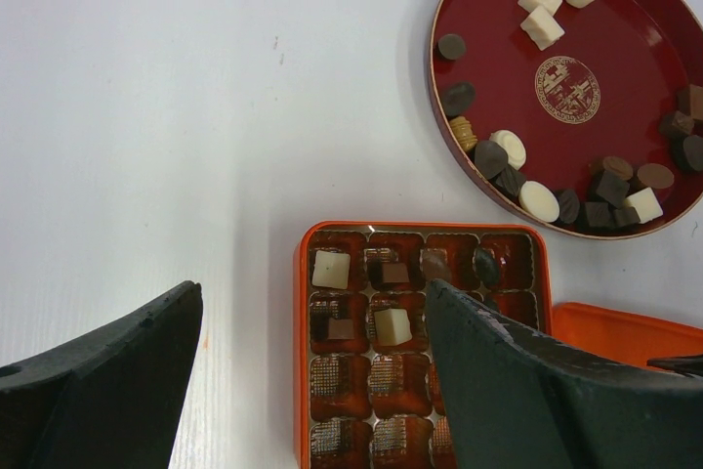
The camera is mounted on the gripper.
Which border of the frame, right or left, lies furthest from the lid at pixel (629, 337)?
left
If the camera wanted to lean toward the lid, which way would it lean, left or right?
right
